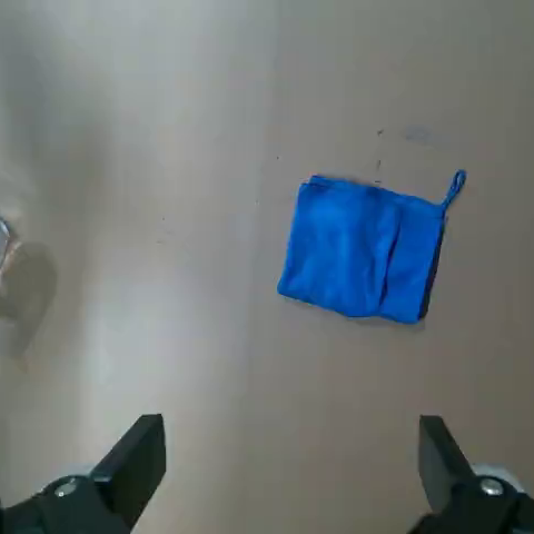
displacement to the cloth at pixel x=365, y=249, fingertip origin, gripper axes
A) 6.1 centimetres left / 3.7 centimetres up / 34.6 centimetres forward
B) 6.1 centimetres right / 3.7 centimetres down / 34.6 centimetres forward
C) 6.1 centimetres right / 3.7 centimetres up / 34.6 centimetres forward
D) 6.1 centimetres left / 3.7 centimetres down / 34.6 centimetres forward

C) 6.1 centimetres right / 3.7 centimetres up / 34.6 centimetres forward

